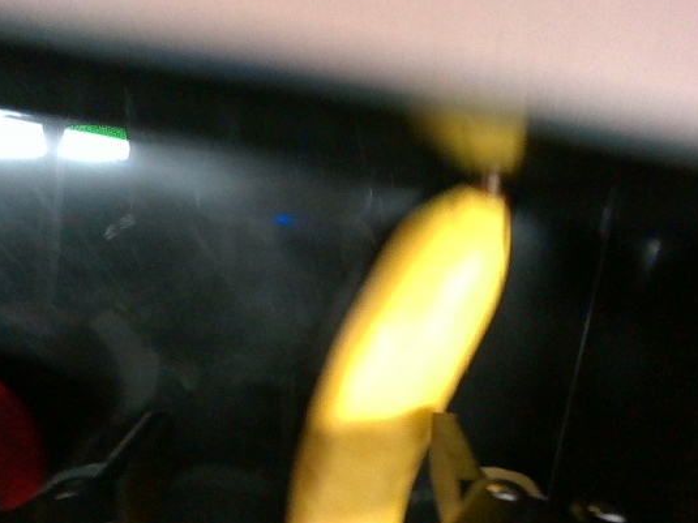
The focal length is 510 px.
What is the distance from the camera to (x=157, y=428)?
0.139 meters

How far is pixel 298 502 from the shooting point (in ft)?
0.522

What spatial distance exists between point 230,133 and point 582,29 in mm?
110

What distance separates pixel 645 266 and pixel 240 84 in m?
0.155

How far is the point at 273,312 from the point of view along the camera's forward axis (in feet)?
0.588

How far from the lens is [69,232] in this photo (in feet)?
0.554

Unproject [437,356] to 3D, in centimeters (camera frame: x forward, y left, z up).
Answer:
(15.0, -2.6, -2.8)

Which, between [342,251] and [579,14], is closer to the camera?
[579,14]

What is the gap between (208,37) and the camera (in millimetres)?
100

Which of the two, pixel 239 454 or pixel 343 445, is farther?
pixel 239 454

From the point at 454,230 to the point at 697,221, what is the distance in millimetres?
86

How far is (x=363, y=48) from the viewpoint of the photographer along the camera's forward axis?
102mm

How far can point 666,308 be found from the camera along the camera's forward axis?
7.00 inches

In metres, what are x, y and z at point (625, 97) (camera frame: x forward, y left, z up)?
(0.108, -0.059, 0.035)

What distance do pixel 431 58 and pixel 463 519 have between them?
0.092m

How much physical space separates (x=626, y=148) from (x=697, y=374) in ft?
0.285

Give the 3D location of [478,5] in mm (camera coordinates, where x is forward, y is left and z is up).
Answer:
(103, -26, 52)

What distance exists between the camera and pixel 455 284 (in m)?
0.147

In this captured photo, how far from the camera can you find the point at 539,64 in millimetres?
105

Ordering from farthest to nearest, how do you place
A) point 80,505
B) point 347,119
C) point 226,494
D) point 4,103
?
1. point 226,494
2. point 4,103
3. point 347,119
4. point 80,505

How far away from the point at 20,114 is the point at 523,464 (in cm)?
22.2

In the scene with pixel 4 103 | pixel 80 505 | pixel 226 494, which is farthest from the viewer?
pixel 226 494

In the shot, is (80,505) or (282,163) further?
(282,163)
